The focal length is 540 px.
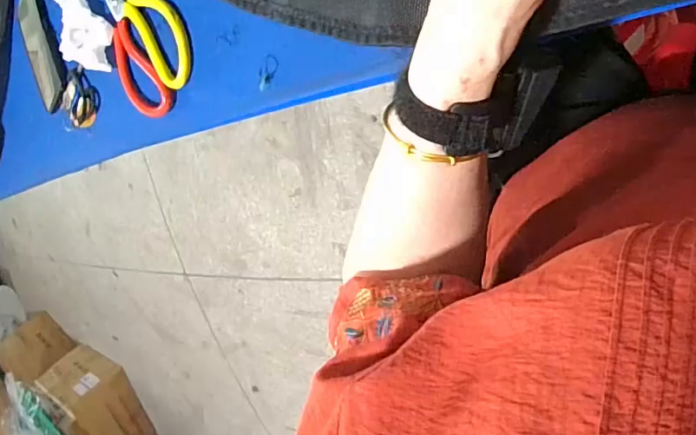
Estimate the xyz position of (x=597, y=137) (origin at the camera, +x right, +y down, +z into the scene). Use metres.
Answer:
(0.188, -0.059, 0.370)

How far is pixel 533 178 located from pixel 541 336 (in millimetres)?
225

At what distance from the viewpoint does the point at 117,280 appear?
7.820ft

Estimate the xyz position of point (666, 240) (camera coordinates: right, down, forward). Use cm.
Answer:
(14.0, 1.5, 21.0)

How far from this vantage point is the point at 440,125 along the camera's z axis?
0.277 metres

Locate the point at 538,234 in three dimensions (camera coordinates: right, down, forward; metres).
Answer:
(0.134, 0.014, 0.365)

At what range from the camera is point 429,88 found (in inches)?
10.68

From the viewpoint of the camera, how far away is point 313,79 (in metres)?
0.397

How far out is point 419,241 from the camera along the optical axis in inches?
12.99

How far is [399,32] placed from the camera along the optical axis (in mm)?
328

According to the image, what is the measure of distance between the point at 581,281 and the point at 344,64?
23.5cm

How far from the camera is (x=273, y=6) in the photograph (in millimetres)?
373

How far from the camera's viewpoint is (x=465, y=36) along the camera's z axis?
24.3 cm

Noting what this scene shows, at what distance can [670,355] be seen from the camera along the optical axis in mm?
185
